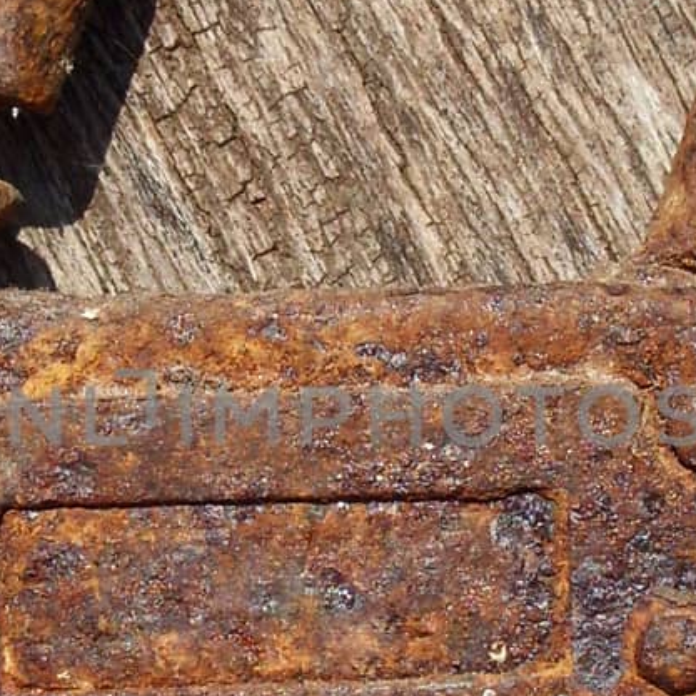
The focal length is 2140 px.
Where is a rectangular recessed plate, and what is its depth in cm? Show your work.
Location: (272, 593)
Endpoints: (0, 603), (556, 576)
Span in pixels = sqrt((556 - 0)^2 + (603 - 576)^2) = 557 px
Real span: about 3.0 cm
Distance = focal length * real span / span in pixels = 2140 * 3.0 / 557 = 11.5 cm
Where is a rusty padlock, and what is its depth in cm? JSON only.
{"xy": [329, 581], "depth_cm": 11.4}
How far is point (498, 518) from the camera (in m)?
0.11
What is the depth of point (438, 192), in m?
0.13
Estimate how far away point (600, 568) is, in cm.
11.3
